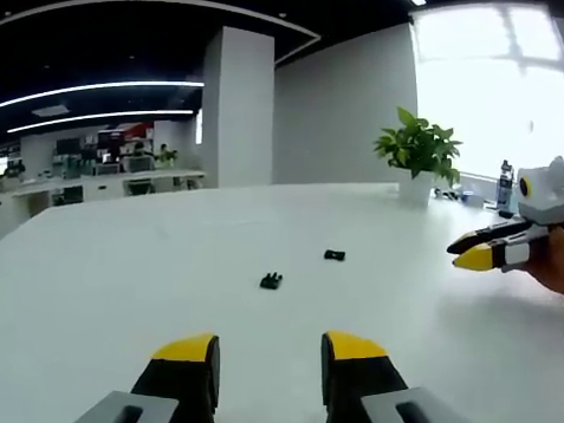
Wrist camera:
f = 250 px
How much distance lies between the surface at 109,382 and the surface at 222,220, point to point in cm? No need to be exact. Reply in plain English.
Straight line: 44 cm.
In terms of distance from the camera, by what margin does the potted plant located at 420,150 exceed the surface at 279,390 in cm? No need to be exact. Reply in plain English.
Approximately 66 cm.
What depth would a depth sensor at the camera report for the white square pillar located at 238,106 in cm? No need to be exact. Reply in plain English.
253 cm, roughly.
